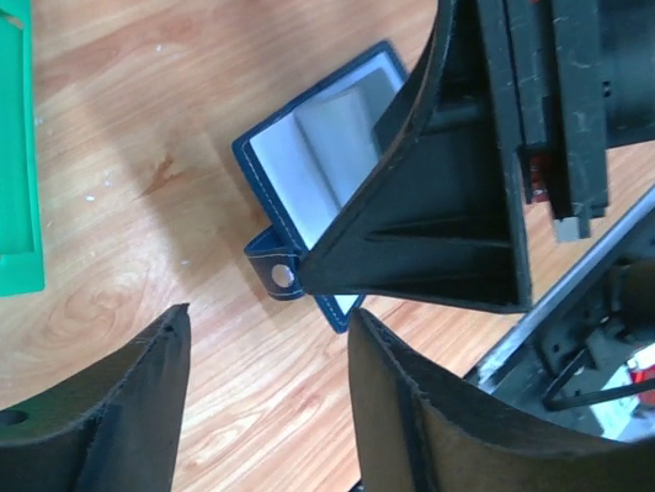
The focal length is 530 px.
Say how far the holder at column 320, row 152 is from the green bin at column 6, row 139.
0.140 metres.
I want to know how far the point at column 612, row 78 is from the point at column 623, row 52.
0.007 metres.
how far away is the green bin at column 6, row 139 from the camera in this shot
0.187 metres.
